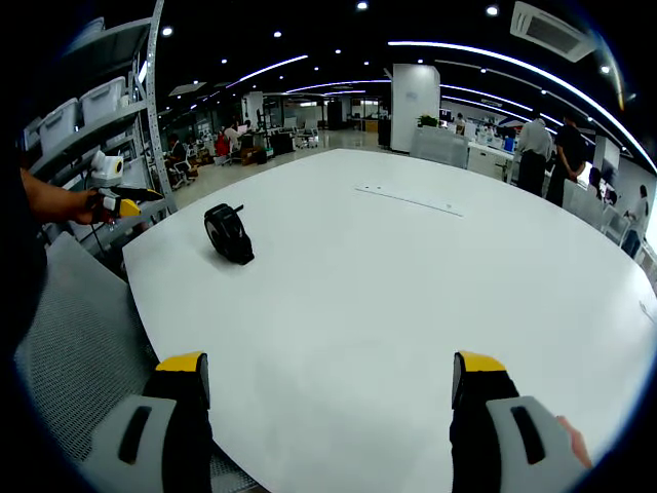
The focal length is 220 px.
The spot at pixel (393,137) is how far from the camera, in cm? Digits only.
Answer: 495.5
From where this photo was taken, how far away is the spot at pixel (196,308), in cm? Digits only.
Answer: 25.5
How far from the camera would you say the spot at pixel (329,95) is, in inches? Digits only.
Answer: 206.0
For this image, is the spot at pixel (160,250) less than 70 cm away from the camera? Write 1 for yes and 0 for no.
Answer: 1
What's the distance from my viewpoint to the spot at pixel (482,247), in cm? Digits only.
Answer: 34.5
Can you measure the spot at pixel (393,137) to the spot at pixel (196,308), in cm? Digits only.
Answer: 594.3
